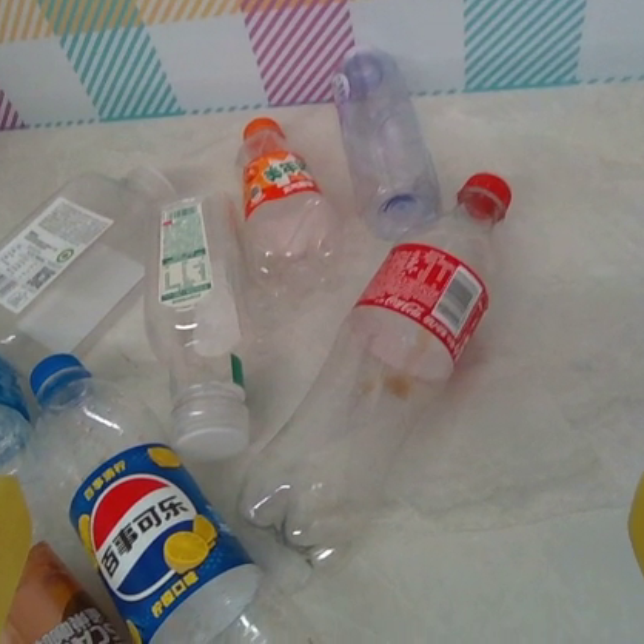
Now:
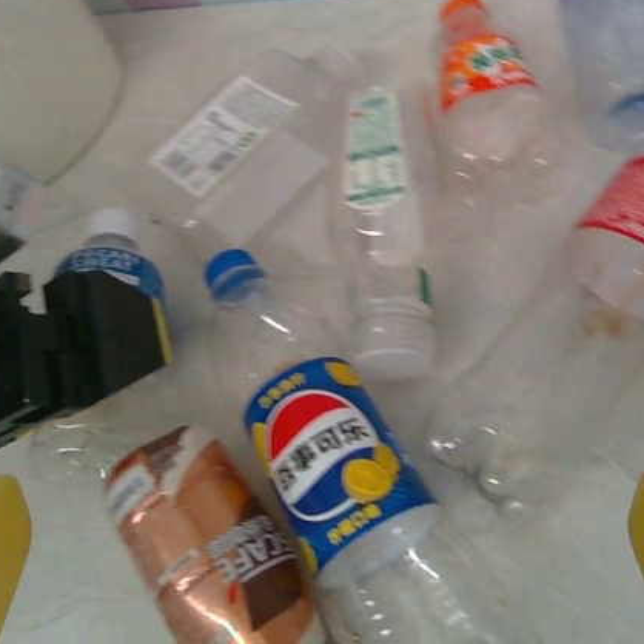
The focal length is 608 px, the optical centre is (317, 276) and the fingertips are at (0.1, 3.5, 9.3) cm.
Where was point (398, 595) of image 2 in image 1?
out of view
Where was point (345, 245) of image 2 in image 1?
[165, 341]
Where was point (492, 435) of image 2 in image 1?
[294, 491]
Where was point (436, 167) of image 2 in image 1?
[242, 264]
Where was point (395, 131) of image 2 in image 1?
[201, 236]
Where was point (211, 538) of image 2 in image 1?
[35, 639]
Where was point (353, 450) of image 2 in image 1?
[173, 525]
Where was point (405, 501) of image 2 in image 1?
[222, 565]
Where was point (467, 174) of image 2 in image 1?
[268, 269]
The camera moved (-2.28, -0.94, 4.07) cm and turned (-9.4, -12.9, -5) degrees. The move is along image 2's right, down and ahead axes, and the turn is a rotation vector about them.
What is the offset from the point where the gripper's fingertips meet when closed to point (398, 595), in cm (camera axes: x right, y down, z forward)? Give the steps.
Match in image 1: out of view, so can't triangulate
Estimated depth ≈ 22.0 cm
Right of the camera ≈ 3.0 cm
Down from the camera ≈ 11.7 cm
From the fingertips = (right, down, depth) - fingertips = (3.0, 11.7, 22.0) - (0.1, 3.5, 9.3) = (2.9, 8.2, 12.7) cm
If I closed now, would that point be between the fingertips? no
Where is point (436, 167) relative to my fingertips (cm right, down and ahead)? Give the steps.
Match in image 1: (242, 264)
Lens distortion: small
Corrected for the turn = (242, 264) rotated by (9.4, 12.9, 5) degrees = (385, 162)
Shift in x = 385 - 436 = -51 px
Pixels from centre = 385 - 317 = 68 px
Depth = (focal length · move right - pixels from centre · move ahead) / shift = (608 · (-2.28) - 68 · 4.07) / (-51) = (-1386.24 - 276.76) / (-51) = -1663 / (-51) = 32.6 cm
Right of the camera = (x - centre x) · depth / focal length = (436 - 317) · 32.6 / 608 = 6.4 cm
Down from the camera = (y - centre y) · depth / focal length = (167 - 276) · 32.6 / 608 = -5.8 cm
From the fingertips = (right, down, depth) - fingertips = (6.4, -5.8, 32.6) - (0.1, 3.5, 9.3) = (6.3, -9.3, 23.3) cm
If I closed now, would that point be between the fingertips? no
